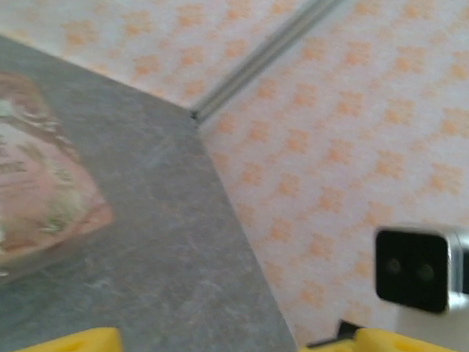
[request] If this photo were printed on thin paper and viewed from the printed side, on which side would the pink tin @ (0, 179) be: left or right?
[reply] Left
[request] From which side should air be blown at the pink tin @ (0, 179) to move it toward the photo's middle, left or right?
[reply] Left
